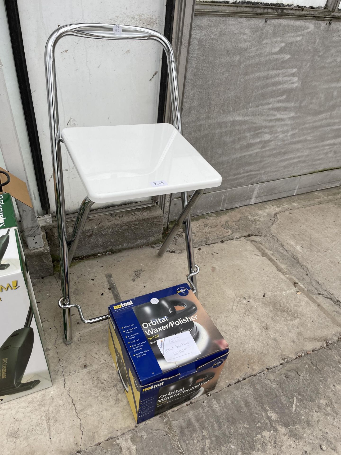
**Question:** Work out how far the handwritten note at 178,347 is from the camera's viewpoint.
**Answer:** 1160 millimeters.

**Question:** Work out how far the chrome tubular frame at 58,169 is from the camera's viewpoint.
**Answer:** 1143 millimeters.

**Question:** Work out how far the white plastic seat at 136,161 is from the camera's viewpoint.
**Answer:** 1085 millimeters.

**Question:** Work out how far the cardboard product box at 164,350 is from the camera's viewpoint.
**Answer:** 1148 millimeters.

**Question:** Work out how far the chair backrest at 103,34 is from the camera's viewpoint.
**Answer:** 1109 millimeters.

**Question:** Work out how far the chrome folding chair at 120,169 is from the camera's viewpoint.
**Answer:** 1046 millimeters.

